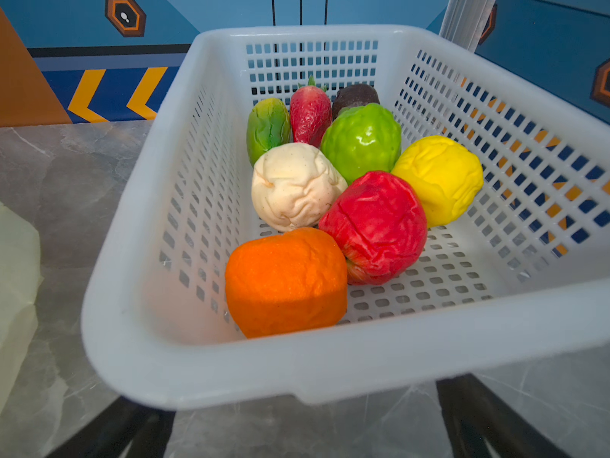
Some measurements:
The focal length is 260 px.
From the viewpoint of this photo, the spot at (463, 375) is 7.8 cm away.
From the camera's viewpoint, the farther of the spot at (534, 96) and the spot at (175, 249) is the spot at (534, 96).
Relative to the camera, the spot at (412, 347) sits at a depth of 7.2 cm.
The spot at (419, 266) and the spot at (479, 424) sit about 14.4 cm from each other.
